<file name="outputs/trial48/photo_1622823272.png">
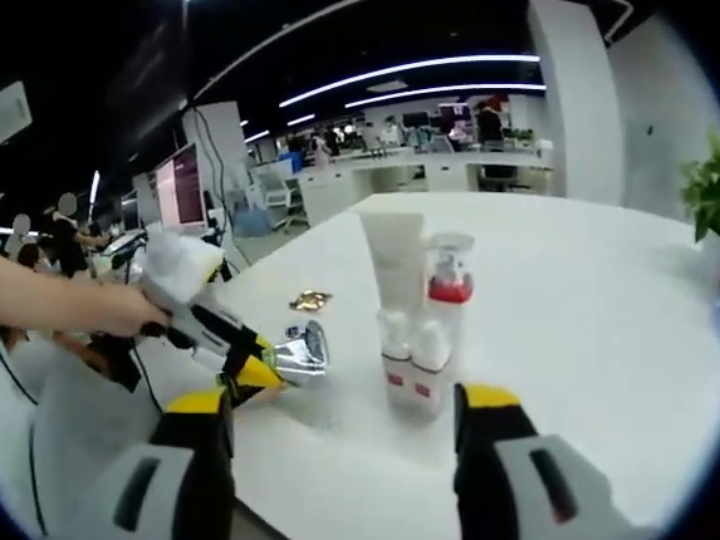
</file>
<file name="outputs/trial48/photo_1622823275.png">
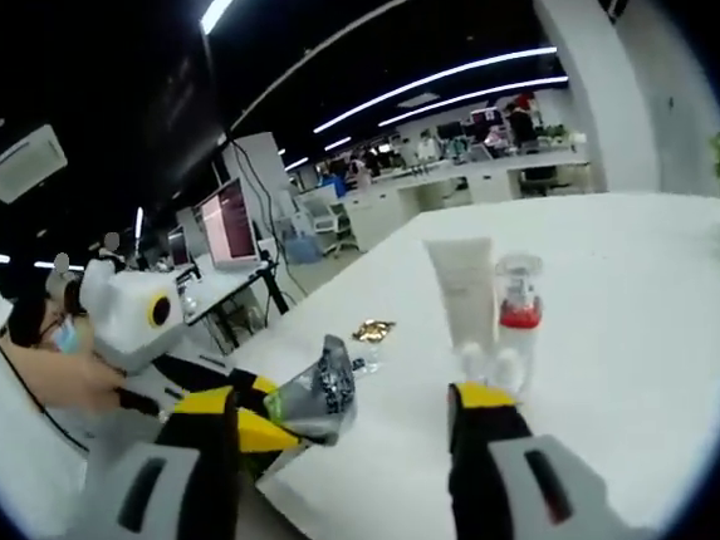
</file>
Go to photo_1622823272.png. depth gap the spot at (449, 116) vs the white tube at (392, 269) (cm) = 373.0
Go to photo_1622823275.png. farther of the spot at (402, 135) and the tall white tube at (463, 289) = spot at (402, 135)
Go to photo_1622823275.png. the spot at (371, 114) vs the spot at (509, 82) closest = spot at (509, 82)
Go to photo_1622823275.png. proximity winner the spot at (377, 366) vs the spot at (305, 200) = spot at (377, 366)
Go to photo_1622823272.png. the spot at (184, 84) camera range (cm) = 33.1
